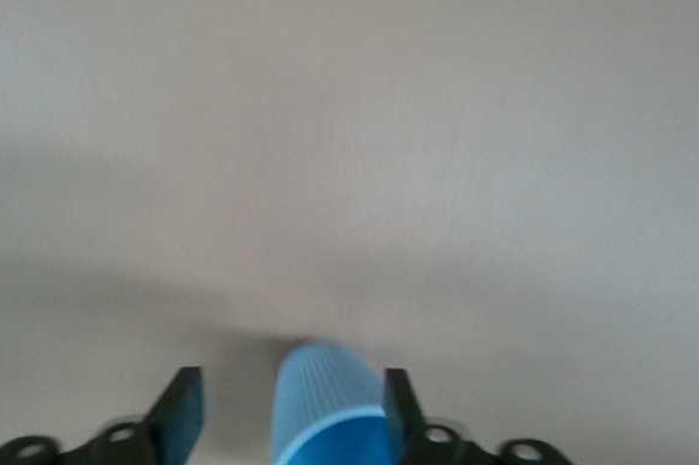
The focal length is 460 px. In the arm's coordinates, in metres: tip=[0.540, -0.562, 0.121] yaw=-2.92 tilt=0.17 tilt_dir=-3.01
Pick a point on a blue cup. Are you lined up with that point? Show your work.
Blue cup: pixel (332, 457)
Where the gripper would land: (270, 317)
Offset right in the picture: about 0.023 m
Offset up in the picture: about -0.051 m
Picture right, in the arm's axes = (cos(yaw), sin(yaw)) = (cos(-2.92), sin(-2.92)) = (-0.976, -0.220)
Picture up, in the arm's axes = (-sin(yaw), cos(yaw)) = (0.220, -0.976)
Move = offset right * picture right + offset up * picture up = 0.023 * (-0.976, -0.220) + (-0.051) * (0.220, -0.976) = (-0.034, 0.045) m
Target = tip + move = (0.540, -0.562) + (-0.034, 0.045) = (0.506, -0.517) m
Distance to move = sqrt((-0.034)^2 + 0.045^2) = 0.056 m
Lined up (within 0.02 m)? 0.056 >= 0.02, so no
